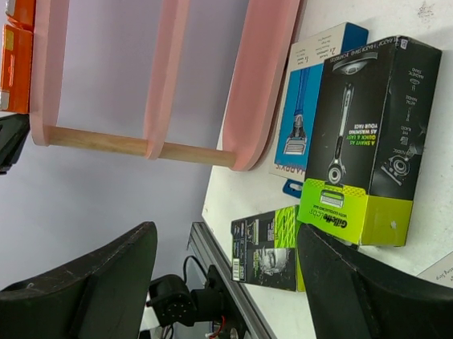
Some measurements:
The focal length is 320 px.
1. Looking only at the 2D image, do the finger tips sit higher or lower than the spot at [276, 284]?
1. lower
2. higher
2. higher
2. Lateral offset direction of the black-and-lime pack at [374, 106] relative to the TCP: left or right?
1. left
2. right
2. right
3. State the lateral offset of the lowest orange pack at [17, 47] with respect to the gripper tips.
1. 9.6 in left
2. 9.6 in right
1. 9.6 in left
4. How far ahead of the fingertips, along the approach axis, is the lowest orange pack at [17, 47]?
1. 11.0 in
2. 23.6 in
1. 11.0 in
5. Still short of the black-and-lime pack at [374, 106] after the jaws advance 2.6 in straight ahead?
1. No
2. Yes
2. Yes
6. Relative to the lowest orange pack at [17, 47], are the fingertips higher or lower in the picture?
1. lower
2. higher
1. lower
